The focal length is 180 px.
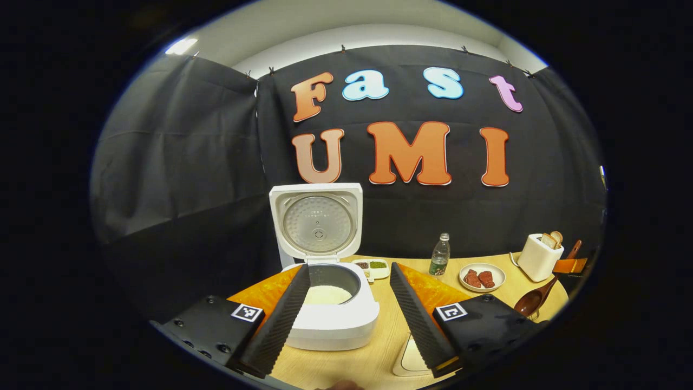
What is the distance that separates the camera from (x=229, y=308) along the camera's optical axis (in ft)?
0.189

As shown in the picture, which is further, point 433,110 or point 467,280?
point 433,110

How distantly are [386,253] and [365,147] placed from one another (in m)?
0.612

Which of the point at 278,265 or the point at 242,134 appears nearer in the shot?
the point at 242,134

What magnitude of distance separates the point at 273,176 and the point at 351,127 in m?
0.620

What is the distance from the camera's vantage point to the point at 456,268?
0.588 m

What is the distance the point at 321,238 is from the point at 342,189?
18.4 centimetres

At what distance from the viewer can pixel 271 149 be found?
102.5cm

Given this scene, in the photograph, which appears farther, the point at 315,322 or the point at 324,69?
the point at 324,69

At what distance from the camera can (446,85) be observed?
534 mm

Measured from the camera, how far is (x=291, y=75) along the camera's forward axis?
2.861ft

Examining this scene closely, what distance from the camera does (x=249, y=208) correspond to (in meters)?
0.896

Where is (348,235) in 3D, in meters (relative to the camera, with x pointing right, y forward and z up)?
(0.003, 0.492, -0.122)

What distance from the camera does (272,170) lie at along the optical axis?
1.052m

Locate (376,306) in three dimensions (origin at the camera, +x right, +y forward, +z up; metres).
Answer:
(0.055, 0.263, -0.230)

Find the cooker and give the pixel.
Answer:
[330, 303]

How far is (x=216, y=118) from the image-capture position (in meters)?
0.655

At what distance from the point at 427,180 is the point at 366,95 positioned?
557 millimetres
